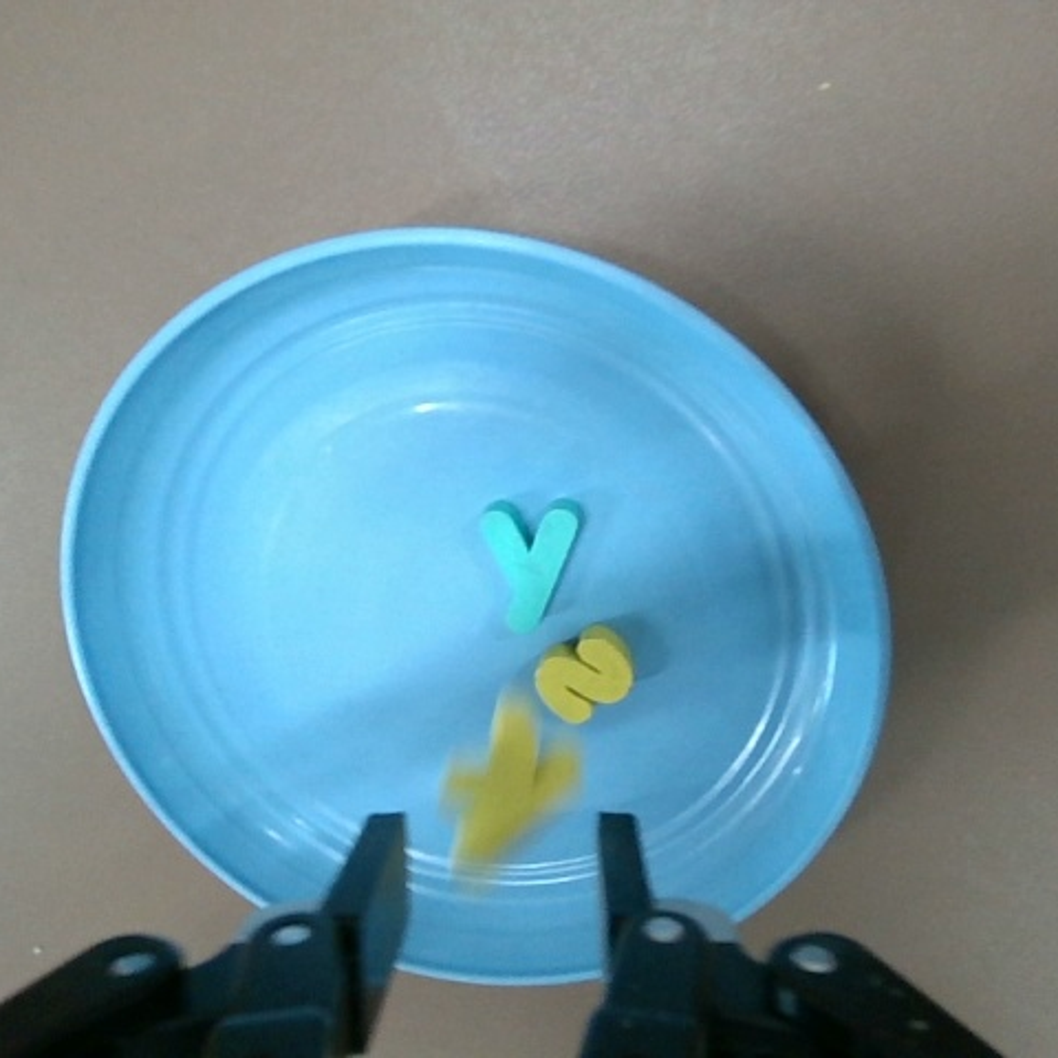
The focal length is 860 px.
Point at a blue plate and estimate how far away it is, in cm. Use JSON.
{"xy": [287, 594], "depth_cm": 22.1}
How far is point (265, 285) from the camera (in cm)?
18.0
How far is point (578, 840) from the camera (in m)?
0.232
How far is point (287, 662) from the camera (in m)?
0.227
